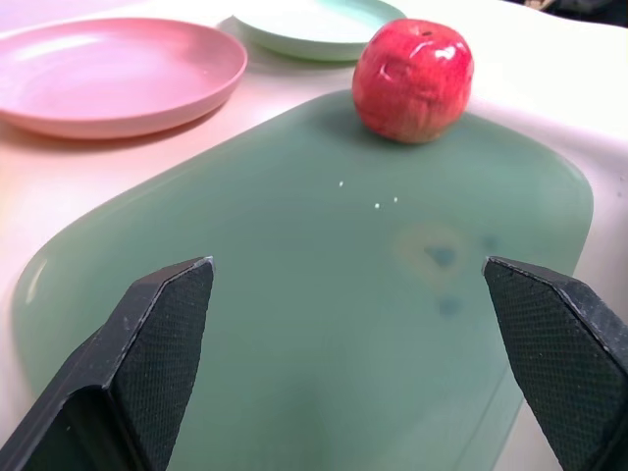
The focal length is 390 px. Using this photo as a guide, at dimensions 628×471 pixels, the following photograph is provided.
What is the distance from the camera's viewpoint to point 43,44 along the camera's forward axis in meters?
0.322

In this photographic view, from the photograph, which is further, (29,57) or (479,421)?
(29,57)

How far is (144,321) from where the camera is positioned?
66 mm

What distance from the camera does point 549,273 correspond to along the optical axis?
0.264 ft

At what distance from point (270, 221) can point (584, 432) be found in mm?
167

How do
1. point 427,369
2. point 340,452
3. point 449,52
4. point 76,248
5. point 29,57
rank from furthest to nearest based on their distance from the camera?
1. point 29,57
2. point 449,52
3. point 76,248
4. point 427,369
5. point 340,452

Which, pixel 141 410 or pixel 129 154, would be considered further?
pixel 129 154

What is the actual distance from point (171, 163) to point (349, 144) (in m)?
0.120

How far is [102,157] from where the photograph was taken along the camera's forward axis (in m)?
0.248

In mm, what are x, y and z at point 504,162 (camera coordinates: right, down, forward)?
(131, -52, 264)

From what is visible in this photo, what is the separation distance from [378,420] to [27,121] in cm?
25.6

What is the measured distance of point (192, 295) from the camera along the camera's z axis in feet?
0.287

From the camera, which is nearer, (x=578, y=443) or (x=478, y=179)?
(x=578, y=443)

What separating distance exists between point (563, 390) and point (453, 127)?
0.258m

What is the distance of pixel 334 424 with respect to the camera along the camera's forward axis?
5.39 inches

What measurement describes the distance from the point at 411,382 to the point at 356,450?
0.035 metres

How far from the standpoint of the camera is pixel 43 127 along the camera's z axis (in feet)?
0.760

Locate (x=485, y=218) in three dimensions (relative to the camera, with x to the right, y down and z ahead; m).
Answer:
(0.099, -0.011, 0.222)

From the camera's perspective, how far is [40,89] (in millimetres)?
293

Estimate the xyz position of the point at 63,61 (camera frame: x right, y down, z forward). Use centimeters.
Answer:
(-21.3, -15.0, 32.4)

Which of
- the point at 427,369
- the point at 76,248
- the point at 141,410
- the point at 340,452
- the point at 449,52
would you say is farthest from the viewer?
the point at 449,52

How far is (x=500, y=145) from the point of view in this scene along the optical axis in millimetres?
280

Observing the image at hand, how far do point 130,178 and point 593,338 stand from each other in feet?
0.784
